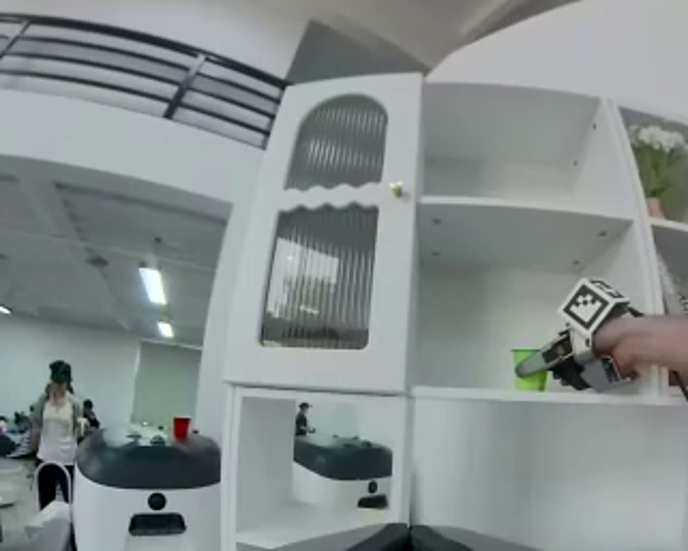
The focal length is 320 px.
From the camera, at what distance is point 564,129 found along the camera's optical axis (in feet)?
2.192

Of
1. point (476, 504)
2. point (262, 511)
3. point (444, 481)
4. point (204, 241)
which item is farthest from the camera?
point (204, 241)

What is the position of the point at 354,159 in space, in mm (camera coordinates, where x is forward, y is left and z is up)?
(613, -16, 214)

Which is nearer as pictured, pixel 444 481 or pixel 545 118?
pixel 545 118

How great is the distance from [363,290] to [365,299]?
1.5cm

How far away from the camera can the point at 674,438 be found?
1.567ft

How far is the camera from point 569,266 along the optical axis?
2.101ft

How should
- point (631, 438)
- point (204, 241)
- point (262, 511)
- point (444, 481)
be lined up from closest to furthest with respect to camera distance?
point (262, 511) → point (631, 438) → point (444, 481) → point (204, 241)

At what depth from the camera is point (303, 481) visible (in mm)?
1106

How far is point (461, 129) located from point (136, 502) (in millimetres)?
1335

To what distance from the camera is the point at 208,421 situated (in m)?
1.594

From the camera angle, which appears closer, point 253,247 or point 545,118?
point 253,247

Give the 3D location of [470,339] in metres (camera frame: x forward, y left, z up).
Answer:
(0.669, -0.278, -0.135)

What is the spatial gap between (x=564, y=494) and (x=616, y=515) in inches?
7.09

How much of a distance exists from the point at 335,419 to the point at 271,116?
7.481 ft

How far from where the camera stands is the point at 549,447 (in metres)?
0.800

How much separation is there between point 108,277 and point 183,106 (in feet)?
7.773

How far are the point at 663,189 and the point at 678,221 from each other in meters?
0.125

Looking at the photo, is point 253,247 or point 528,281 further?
point 528,281

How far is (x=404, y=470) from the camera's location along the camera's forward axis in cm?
39.8

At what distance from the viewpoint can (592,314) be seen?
37.9 cm

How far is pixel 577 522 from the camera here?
604mm

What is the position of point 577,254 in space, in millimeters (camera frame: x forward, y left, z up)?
(587, -481, 70)
